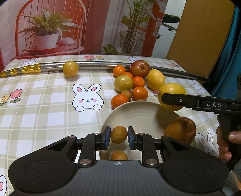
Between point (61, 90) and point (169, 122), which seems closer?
point (169, 122)

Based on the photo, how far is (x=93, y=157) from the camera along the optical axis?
0.215ft

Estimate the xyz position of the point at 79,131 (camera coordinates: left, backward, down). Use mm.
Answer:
(70, -188, 53)

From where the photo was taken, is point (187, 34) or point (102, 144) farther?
point (187, 34)

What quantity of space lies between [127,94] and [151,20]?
643mm

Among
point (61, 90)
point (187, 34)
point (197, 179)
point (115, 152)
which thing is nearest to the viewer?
point (197, 179)

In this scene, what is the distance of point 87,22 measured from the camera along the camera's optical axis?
1.575 feet

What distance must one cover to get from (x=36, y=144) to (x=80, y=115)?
10.7 centimetres

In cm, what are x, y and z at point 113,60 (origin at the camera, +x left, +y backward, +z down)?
(2.1, -42.4, -16.1)

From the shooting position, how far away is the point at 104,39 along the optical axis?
1.947 ft

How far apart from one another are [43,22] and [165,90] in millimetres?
637

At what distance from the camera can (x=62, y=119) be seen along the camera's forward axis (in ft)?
0.643

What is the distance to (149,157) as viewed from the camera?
0.206ft

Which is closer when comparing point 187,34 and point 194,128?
point 194,128

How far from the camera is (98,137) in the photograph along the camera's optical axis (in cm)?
10.7

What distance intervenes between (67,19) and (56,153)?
2.053 ft

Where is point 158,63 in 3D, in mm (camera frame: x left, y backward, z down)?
(-205, -516, -192)

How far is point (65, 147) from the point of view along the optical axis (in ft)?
0.237

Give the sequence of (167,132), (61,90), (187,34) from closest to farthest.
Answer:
(167,132) < (61,90) < (187,34)

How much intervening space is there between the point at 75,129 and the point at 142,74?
23.3cm

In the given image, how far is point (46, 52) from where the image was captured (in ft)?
1.632

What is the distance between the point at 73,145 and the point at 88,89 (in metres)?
0.205

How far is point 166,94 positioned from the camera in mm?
174
